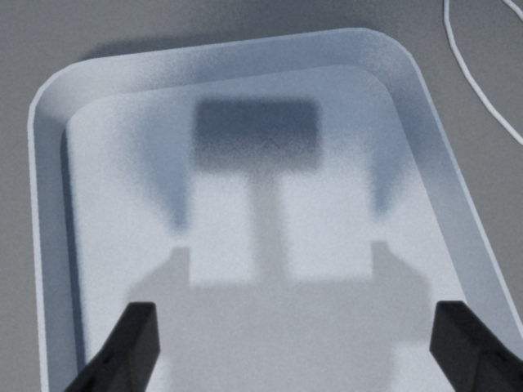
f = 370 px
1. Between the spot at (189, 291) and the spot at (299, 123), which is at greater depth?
the spot at (299, 123)
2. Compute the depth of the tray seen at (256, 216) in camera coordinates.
6.9in
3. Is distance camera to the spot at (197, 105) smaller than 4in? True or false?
false
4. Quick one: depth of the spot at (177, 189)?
6.9in
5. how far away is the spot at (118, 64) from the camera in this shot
6.5in
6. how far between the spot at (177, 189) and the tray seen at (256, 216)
1.6in
